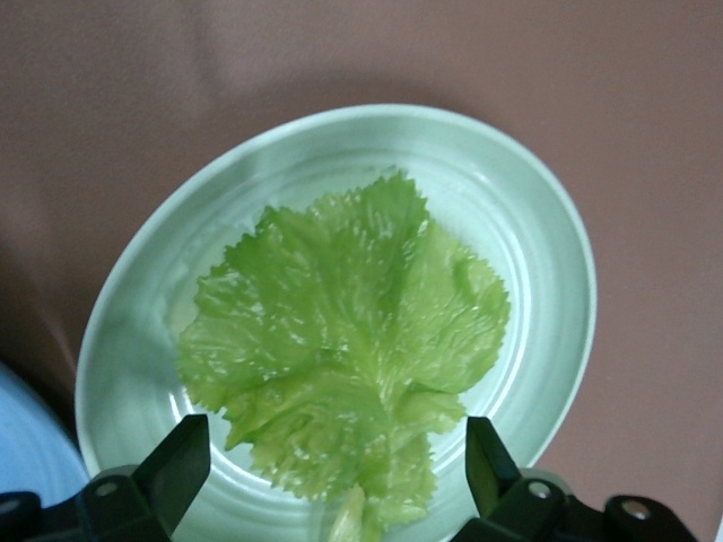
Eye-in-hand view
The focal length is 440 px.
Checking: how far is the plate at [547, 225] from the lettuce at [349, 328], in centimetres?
About 8.7 centimetres apart.

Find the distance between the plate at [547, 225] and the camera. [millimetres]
About 169 millimetres.

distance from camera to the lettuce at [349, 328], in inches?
Depth: 5.9 inches.

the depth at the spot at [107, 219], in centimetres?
Roughly 13.7 centimetres from the viewpoint.

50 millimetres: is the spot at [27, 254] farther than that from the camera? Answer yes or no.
Yes.

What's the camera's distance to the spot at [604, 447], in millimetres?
The camera is 278 millimetres from the spot at [604, 447].

